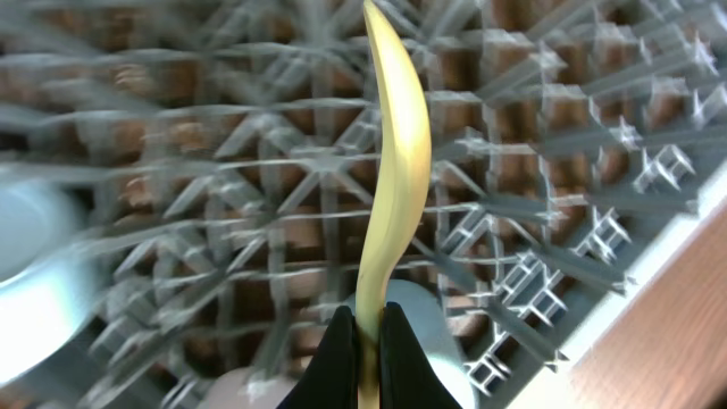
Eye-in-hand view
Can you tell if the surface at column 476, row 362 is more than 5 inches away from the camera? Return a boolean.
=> true
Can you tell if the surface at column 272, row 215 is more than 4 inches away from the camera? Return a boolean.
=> true
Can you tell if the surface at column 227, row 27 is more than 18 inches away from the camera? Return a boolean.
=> false
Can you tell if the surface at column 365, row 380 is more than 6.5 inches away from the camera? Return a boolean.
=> false
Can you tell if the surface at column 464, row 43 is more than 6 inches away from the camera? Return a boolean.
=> true
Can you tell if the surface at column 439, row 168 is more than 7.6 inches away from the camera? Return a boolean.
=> true
